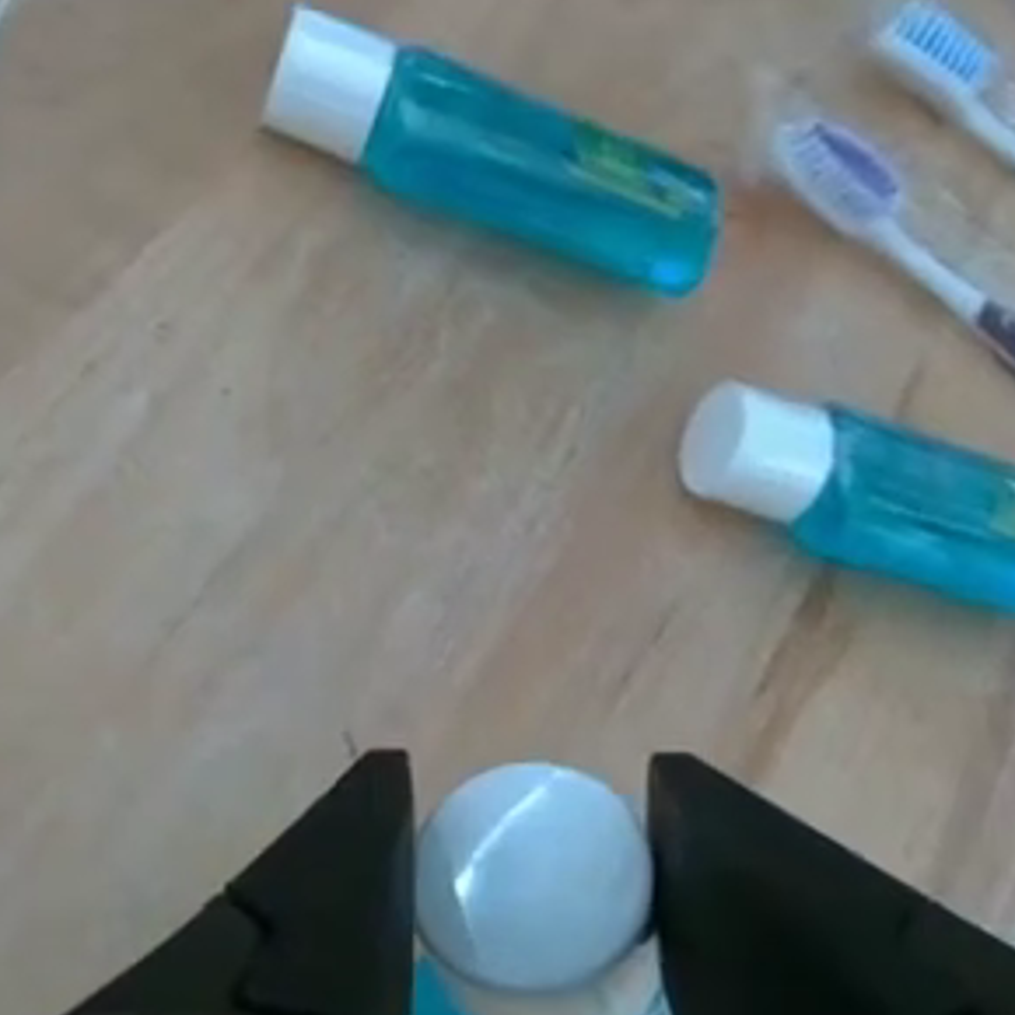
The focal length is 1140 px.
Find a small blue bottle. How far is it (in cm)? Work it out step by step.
Location: (467, 148)
Edges: (278, 63), (707, 253)
Apparent size = √((707 - 278)² + (253 - 63)²) = 469 px
Real size ≈ 8.9 cm
Distance = focal length · real size / apparent size = 1140 · 8.9 / 469 = 21.6 cm
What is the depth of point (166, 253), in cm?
20.1
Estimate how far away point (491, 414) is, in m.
0.214
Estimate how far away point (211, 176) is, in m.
0.209
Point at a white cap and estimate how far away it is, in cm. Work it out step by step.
Location: (334, 64)
Edges: (306, 141), (349, 27)
Apparent size = √((349 - 306)² + (141 - 27)²) = 122 px
Real size ≈ 2.1 cm
Distance = focal length · real size / apparent size = 1140 · 2.1 / 122 = 19.6 cm
